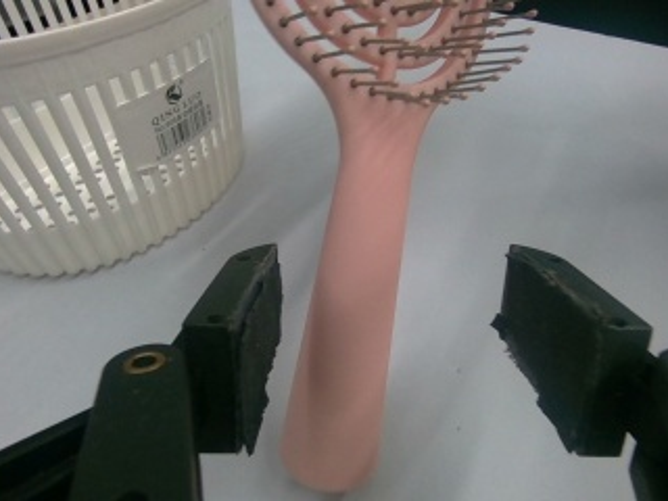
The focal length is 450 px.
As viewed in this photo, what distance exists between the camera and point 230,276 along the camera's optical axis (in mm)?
88

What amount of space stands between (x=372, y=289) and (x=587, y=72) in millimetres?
340

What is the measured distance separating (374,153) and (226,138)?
114 mm

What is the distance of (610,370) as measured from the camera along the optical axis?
0.067 metres

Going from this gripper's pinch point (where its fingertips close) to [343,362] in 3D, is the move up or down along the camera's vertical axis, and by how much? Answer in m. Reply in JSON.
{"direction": "down", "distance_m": 0.026}

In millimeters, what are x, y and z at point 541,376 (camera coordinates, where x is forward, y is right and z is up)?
(83, 39, -24)

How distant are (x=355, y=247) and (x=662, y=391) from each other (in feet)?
0.269

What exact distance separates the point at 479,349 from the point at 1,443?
6.75 inches

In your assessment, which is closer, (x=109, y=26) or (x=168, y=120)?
(x=109, y=26)

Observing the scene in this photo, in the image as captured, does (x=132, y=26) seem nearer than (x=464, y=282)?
Yes

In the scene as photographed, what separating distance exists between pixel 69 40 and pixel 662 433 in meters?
0.171

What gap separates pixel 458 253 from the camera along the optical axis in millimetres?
215

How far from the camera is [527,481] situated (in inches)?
5.69

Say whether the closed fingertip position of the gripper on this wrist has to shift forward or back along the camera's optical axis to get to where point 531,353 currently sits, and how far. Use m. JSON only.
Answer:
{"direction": "back", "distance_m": 0.025}

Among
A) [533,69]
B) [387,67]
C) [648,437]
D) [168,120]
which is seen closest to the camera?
[648,437]

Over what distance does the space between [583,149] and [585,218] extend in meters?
0.070

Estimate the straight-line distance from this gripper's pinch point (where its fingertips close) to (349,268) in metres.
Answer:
0.021

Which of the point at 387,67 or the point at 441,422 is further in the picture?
the point at 441,422

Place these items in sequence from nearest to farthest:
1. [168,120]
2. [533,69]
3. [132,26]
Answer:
1. [132,26]
2. [168,120]
3. [533,69]

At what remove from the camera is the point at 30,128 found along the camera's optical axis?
0.147m

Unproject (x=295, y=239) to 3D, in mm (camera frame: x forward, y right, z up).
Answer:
(221, -19, 6)

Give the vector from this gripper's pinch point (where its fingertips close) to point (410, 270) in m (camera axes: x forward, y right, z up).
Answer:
(0.096, 0.020, -0.003)

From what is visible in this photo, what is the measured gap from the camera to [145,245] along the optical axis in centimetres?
20.5

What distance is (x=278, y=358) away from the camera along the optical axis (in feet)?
0.579

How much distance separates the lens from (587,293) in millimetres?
76

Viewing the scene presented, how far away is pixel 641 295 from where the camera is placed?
0.199 m

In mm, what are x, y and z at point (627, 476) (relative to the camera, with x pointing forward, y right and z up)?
(145, 97, -75)
